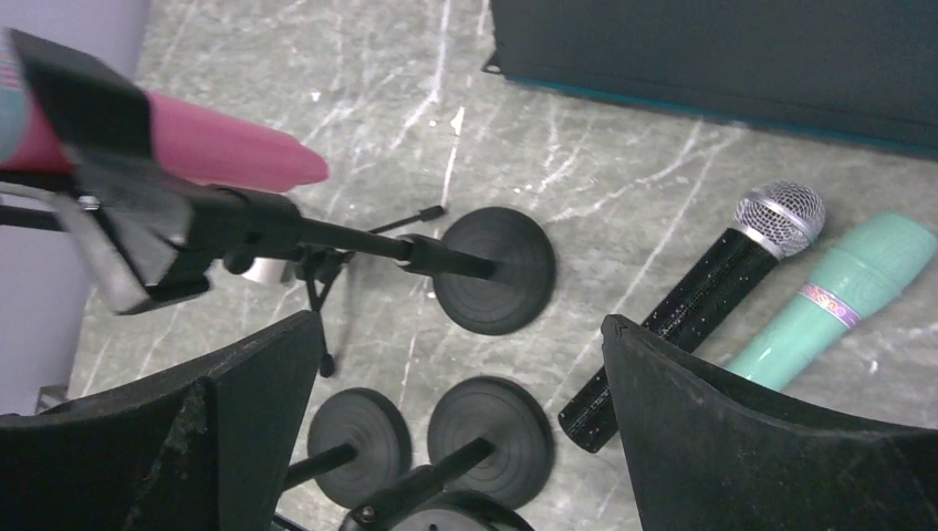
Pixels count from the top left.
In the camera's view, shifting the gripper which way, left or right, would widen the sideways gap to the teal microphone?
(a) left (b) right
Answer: (a)
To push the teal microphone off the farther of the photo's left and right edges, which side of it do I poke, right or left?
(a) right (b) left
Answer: (a)
